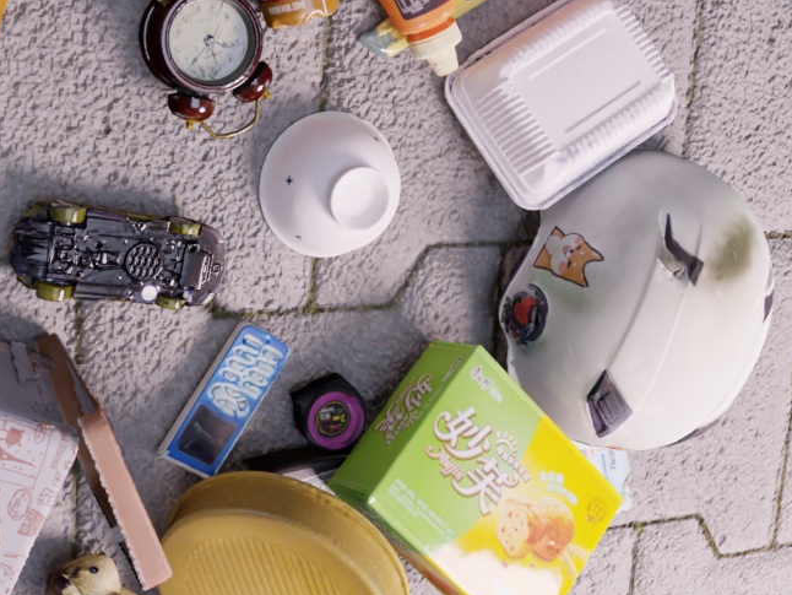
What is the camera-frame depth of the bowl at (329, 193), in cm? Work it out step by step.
Edges: (329, 111), (329, 257)
True span across the line of sight ≈ 11.3 cm
Apparent span = 257 - 111 = 146 px
Focal length ≈ 1120 px
Depth = focal length × true span / apparent span = 1120 × 11.3 / 146 = 86.7 cm
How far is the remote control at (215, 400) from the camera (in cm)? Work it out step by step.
Edges: (268, 332), (183, 468)
True span across the line of sight ≈ 12.6 cm
Apparent span = √((268 - 183)² + (468 - 332)²) = 160 px
Depth = focal length × true span / apparent span = 1120 × 12.6 / 160 = 88.2 cm
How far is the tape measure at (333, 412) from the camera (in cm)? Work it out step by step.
Edges: (330, 372), (331, 451)
True span across the line of sight ≈ 6.4 cm
Apparent span = √((331 - 330)² + (451 - 372)²) = 79 px
Depth = focal length × true span / apparent span = 1120 × 6.4 / 79 = 90.7 cm
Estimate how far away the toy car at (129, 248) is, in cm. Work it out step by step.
Edges: (9, 247), (224, 259)
True span across the line of sight ≈ 15.6 cm
Apparent span = √((224 - 9)² + (259 - 247)²) = 215 px
Depth = focal length × true span / apparent span = 1120 × 15.6 / 215 = 81.3 cm
